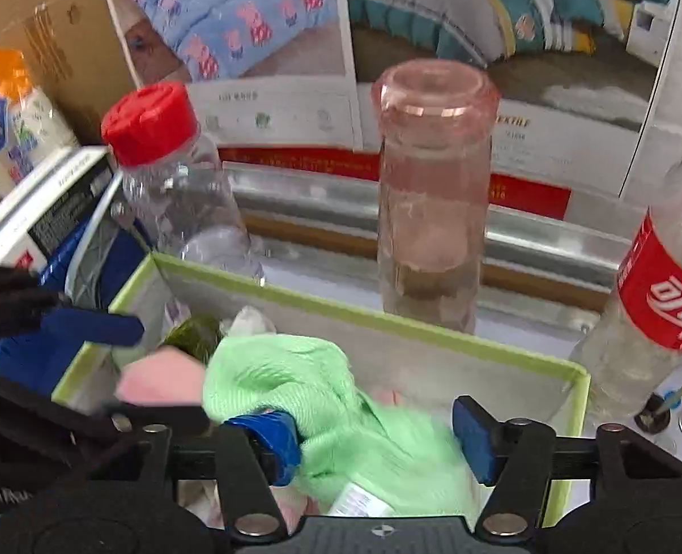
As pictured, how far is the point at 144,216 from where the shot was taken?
24.6 cm

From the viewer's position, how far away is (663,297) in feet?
0.435

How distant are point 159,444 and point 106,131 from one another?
7.20 inches

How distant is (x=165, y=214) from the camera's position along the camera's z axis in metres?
0.240

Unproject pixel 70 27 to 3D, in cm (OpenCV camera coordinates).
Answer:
(-28.1, -25.4, 30.6)

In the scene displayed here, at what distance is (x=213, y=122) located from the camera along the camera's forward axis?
12.93 inches

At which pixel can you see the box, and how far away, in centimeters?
(401, 344), 21.5 centimeters

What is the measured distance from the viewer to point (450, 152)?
0.505 ft

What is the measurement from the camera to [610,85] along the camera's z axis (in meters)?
0.198

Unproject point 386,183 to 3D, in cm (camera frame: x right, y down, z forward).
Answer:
(2.0, -4.3, 19.0)

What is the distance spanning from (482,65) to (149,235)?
0.239m

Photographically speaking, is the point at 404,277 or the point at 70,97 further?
the point at 70,97

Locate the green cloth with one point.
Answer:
[337, 409]

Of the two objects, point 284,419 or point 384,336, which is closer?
point 284,419

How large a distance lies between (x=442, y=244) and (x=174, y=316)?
0.596 ft

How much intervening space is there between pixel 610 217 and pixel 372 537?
303mm

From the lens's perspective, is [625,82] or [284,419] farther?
[625,82]

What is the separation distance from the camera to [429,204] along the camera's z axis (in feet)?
0.585

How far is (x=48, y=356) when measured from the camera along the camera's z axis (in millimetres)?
302
